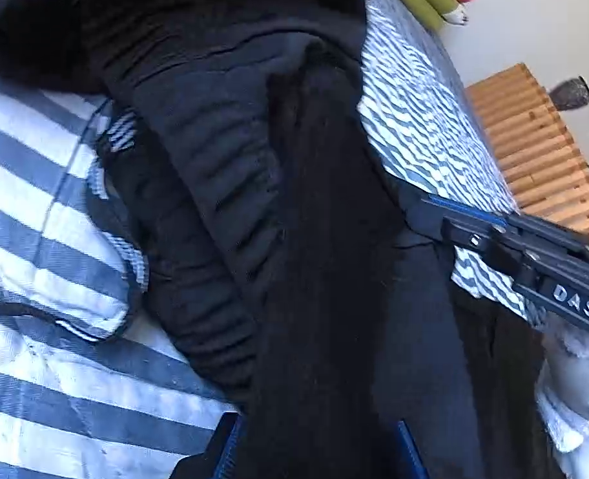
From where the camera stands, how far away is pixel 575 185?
3.411 ft

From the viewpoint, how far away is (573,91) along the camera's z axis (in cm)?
132.2

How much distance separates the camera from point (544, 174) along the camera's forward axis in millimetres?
1146

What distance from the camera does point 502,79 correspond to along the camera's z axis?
148.8 centimetres

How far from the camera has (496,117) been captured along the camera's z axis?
141.1 centimetres

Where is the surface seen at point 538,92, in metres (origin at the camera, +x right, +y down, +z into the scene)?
(0.938, -0.638, 1.317)

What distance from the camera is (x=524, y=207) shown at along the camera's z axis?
3.756 feet

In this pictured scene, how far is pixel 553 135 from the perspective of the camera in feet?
3.869

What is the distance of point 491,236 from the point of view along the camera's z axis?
177 mm

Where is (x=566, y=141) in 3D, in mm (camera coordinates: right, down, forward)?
(913, -388, 1132)

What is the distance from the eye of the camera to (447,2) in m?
1.256
